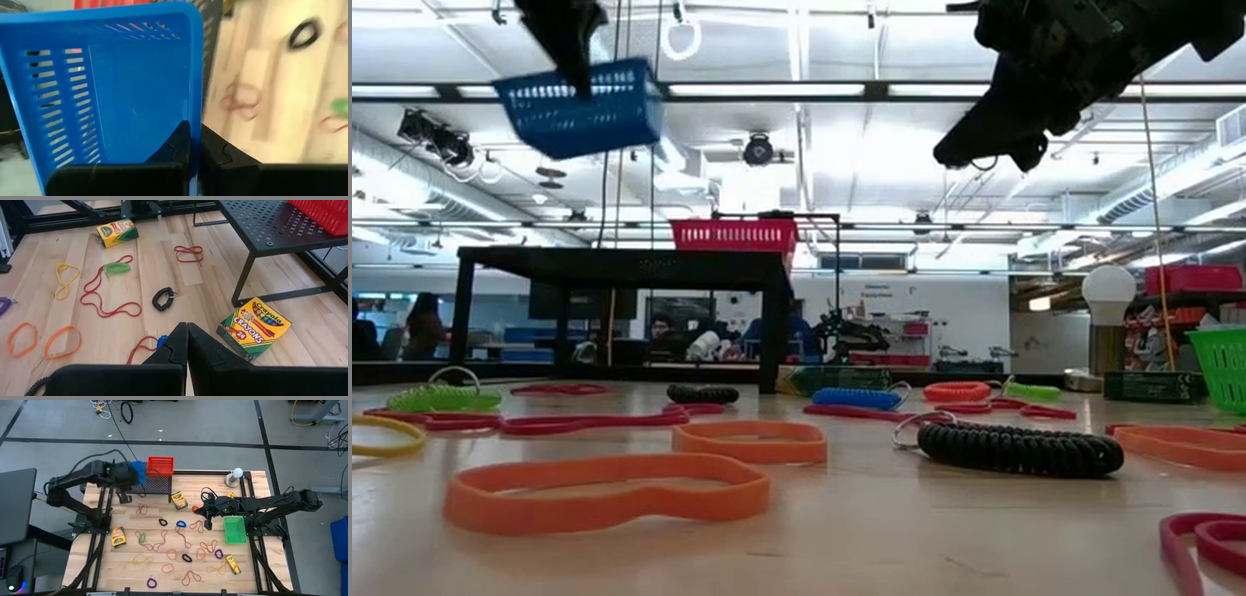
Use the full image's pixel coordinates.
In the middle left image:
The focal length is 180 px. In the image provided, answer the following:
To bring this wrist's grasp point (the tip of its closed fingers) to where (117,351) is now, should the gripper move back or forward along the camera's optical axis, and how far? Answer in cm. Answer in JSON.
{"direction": "forward", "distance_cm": 18.3}

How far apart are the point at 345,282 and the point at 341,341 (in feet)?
0.425

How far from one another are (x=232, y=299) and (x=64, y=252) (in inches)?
17.42

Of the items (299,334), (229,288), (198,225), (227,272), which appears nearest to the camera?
(299,334)

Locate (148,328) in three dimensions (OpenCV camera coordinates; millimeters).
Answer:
(-43, 52, 318)

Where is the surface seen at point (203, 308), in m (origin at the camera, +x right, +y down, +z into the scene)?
(0.060, 0.017, 0.341)

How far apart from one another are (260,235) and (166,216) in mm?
386

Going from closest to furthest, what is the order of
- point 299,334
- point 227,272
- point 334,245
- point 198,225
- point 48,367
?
point 334,245
point 48,367
point 299,334
point 227,272
point 198,225

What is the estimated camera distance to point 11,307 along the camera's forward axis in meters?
0.358

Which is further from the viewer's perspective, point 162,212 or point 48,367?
point 162,212

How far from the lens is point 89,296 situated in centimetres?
36.7

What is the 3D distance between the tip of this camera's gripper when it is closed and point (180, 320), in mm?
219

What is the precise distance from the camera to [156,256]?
444 mm

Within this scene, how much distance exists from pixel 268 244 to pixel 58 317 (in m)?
0.380

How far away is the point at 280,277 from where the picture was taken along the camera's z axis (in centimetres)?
38.5

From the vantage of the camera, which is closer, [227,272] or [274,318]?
[274,318]

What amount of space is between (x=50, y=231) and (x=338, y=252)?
762mm

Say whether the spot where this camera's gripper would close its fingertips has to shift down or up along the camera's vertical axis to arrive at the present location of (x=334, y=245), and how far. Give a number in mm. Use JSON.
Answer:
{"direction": "up", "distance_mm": 94}

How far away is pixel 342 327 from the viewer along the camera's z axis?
12.09 inches

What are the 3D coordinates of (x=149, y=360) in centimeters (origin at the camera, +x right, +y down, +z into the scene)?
(-0.8, 2.2, 6.3)

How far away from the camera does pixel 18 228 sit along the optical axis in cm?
51.3

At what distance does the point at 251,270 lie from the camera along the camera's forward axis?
1.314 ft

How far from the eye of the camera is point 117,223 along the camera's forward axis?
0.494 meters

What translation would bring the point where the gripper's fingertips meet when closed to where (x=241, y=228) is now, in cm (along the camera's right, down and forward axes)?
(9.3, -12.5, 15.3)

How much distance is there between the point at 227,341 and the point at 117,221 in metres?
0.434

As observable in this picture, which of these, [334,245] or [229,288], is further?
[229,288]

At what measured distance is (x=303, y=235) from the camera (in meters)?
0.246
